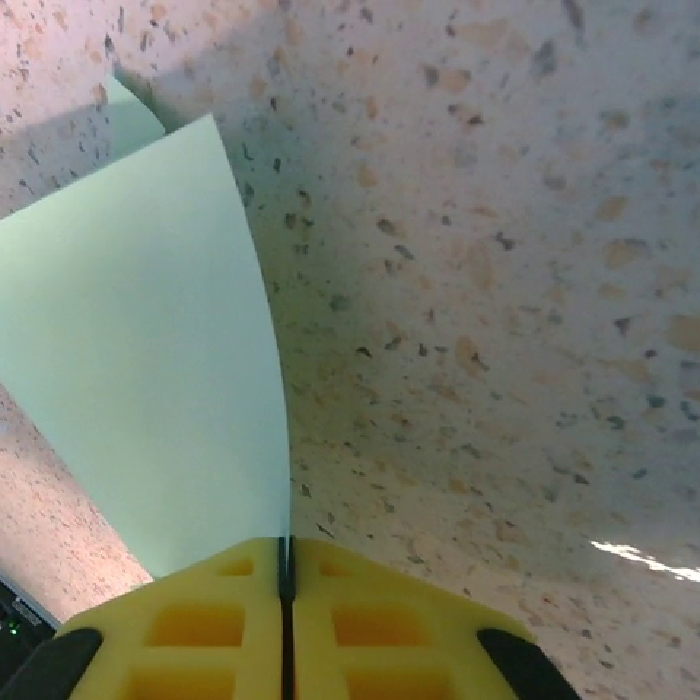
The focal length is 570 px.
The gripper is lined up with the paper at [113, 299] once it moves 32 millimeters left and 36 millimeters up.
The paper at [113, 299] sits 103 millimeters from the camera.
